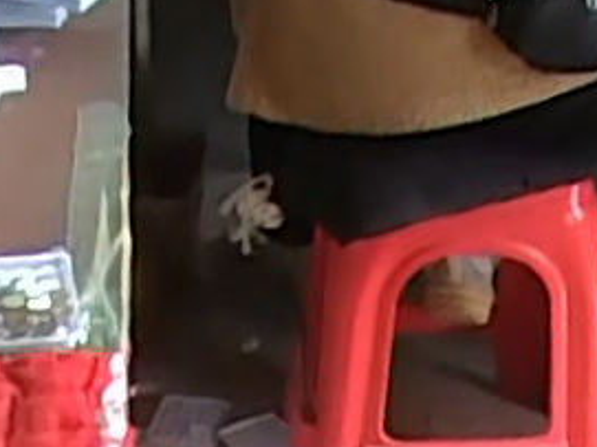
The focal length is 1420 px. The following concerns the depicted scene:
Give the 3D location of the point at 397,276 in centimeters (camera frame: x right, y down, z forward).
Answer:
(10.7, 5.7, 153.8)

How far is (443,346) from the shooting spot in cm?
198.2

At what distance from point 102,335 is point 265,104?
2.902 ft

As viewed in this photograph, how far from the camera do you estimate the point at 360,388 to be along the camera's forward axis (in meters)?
1.558

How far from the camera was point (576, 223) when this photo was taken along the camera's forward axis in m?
1.572

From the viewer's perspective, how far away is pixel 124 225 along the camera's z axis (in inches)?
30.43

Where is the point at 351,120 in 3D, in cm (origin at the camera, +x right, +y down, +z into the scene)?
(5.6, -10.9, 150.8)

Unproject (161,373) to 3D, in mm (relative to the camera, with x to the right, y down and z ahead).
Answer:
(-197, 217, 2064)

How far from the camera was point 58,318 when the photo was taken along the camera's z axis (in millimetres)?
671

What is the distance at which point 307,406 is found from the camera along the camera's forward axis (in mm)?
1700

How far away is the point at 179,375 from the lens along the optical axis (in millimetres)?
2079

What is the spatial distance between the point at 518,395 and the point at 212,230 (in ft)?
2.122

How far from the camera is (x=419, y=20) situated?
143.3 centimetres

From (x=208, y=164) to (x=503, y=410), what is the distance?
0.671 m

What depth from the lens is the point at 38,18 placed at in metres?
1.114

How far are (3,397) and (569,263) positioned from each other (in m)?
1.072

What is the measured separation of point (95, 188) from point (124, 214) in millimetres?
79

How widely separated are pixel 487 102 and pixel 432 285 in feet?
1.160
